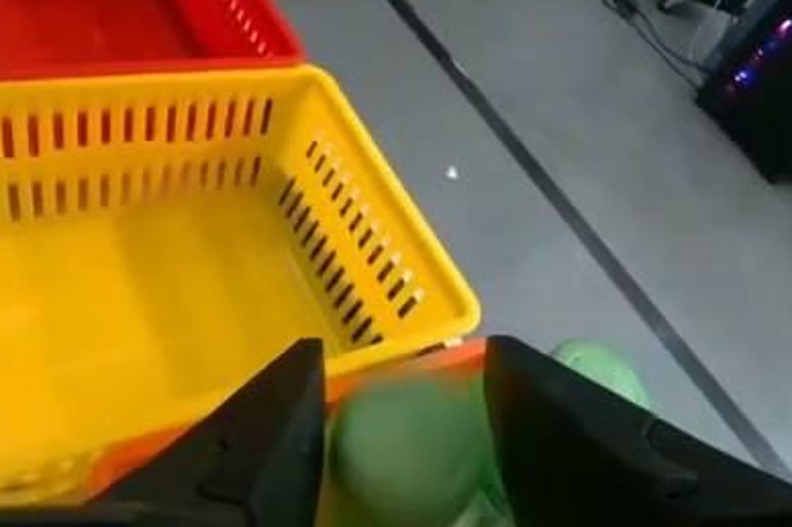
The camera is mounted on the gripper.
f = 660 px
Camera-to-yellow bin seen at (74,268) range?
216 mm

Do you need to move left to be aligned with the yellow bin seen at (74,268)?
yes

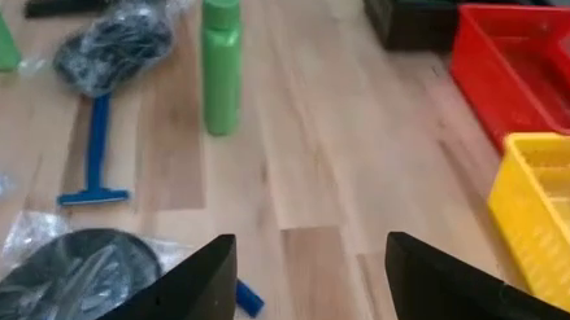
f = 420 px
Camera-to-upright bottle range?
254 mm

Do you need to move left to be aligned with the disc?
yes

